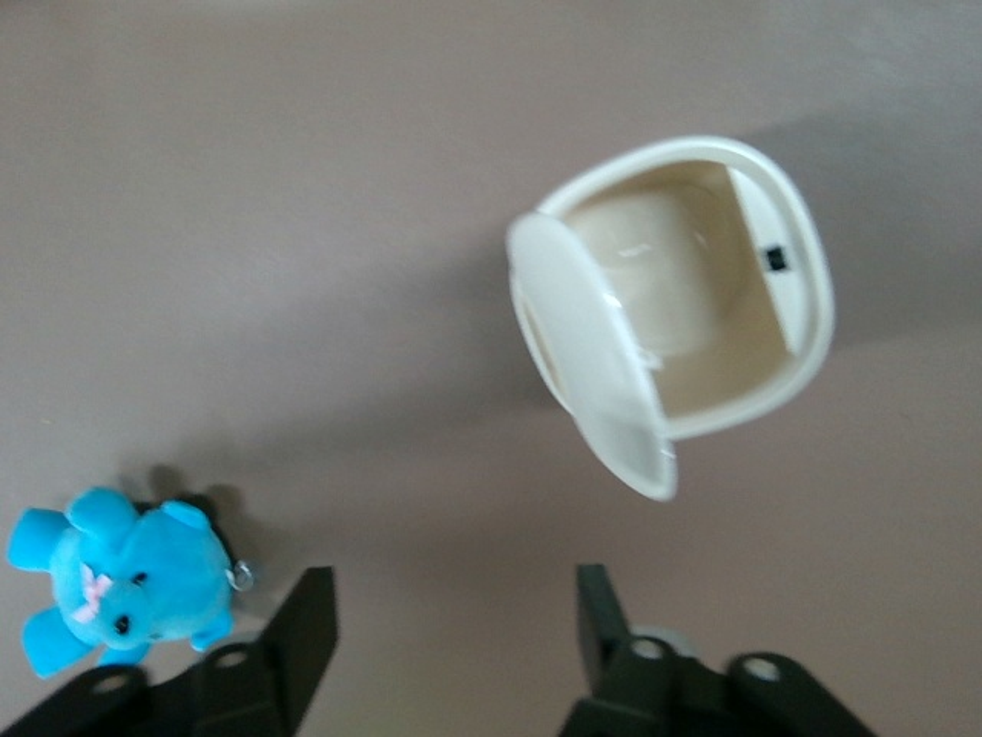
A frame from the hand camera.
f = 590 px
[request] what correction lines the end effector up with the flat white lid seen at [591, 360]? horizontal and vertical
Report lengths in m. Roughly is fine.
[reply] right: 0.05 / up: 0.05
[request] How much further along its pointing direction must the tool tip go to reach the level of the flat white lid seen at [591, 360]? Report lengths in m. Roughly is fine. Digits only.
[reply] 0.09
[request] Lateral shift needed to align the end effector with the trash can seen at [689, 298]? Report lengths in m. Roughly is fine.
[reply] right: 0.13
[request] What's the gripper-frame vertical offset between the gripper's line and the trash can seen at [689, 298]? Report lengths in m. Roughly is fine.
[reply] up: 0.07
[request] What's the approach-axis offset to the trash can seen at [689, 298] from the fingertips? Report lengths in m. Roughly is fine. Digits only.
[reply] 0.24
